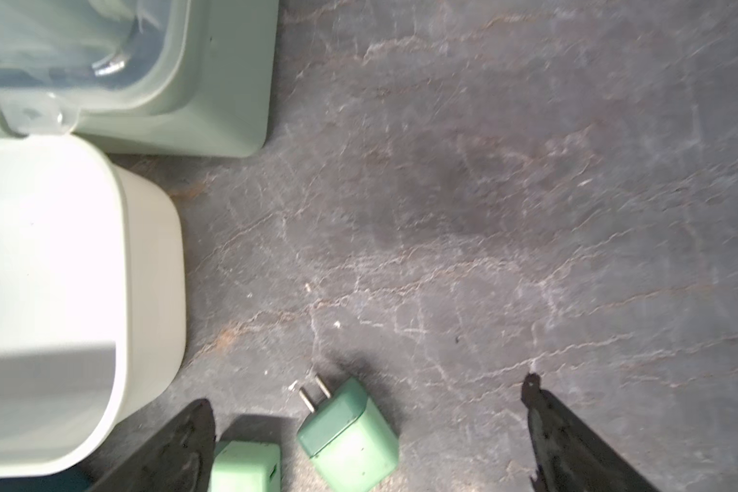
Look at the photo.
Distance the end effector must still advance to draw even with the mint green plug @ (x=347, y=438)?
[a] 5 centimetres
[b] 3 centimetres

[a] 5 centimetres

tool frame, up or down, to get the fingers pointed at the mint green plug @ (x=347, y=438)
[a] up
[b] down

[b] down

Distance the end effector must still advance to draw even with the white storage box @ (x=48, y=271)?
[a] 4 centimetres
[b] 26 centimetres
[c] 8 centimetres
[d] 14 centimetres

[d] 14 centimetres

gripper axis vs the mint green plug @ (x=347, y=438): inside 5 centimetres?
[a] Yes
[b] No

[b] No

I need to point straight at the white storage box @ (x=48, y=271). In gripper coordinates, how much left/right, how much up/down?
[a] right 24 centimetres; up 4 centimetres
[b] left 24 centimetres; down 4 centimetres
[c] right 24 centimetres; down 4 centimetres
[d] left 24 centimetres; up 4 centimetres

[b] left 24 centimetres; down 4 centimetres

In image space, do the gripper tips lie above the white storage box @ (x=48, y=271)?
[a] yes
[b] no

[b] no

